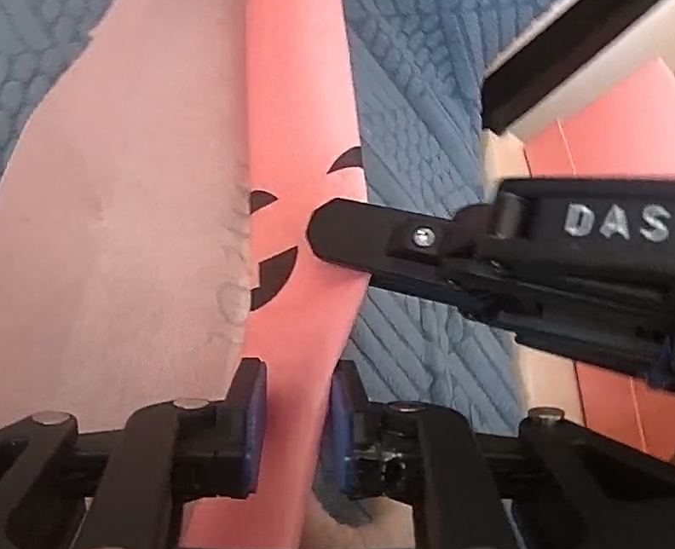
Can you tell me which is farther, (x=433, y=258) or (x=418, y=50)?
(x=418, y=50)

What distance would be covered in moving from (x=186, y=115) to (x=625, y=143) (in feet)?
0.901

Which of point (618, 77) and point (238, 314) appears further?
point (618, 77)

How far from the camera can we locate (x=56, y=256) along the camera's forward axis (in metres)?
0.174

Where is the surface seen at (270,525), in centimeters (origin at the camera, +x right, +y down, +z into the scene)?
(-1.5, 5.9, 14.1)

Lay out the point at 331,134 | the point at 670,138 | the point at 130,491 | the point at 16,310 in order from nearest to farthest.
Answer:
the point at 130,491 → the point at 16,310 → the point at 331,134 → the point at 670,138

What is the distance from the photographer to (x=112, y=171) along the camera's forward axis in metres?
0.197

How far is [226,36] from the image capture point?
256 mm

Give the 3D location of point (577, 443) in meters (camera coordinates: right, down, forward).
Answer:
(0.038, 0.027, 0.093)

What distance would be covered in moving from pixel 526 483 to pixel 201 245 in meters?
0.140

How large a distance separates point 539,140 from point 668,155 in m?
0.108

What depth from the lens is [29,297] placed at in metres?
0.164

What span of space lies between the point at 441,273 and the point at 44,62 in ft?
0.514

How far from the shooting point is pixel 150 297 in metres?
0.186

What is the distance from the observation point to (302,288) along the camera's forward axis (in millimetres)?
175

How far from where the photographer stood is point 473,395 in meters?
0.275

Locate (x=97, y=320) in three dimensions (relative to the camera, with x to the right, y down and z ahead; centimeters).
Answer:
(-6.9, 1.4, 17.3)

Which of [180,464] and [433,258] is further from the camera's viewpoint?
[433,258]

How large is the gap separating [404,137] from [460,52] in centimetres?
8.6

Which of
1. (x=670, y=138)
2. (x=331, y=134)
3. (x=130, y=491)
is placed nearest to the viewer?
(x=130, y=491)

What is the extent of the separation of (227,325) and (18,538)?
0.132 m

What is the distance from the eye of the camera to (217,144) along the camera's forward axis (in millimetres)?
227

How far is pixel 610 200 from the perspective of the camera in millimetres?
116
